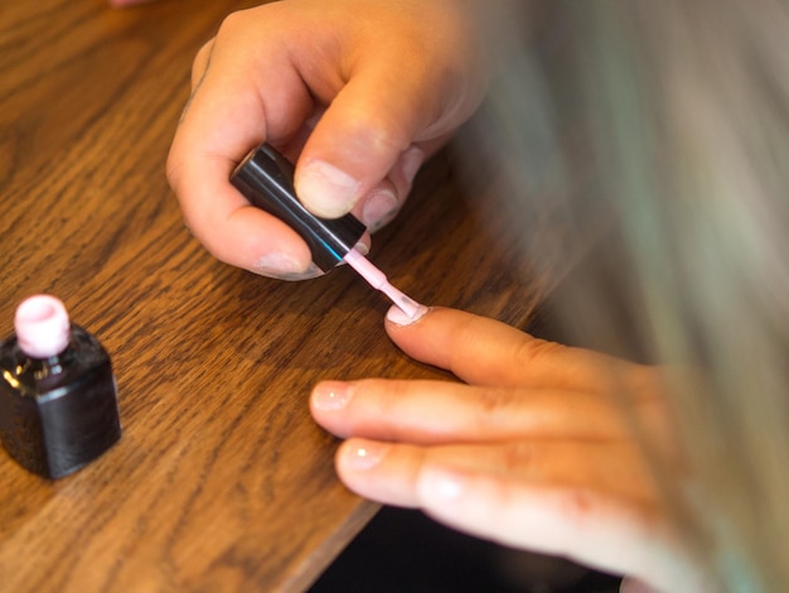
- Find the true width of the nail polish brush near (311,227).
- 0.5 inches
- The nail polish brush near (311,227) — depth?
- 14.1 inches
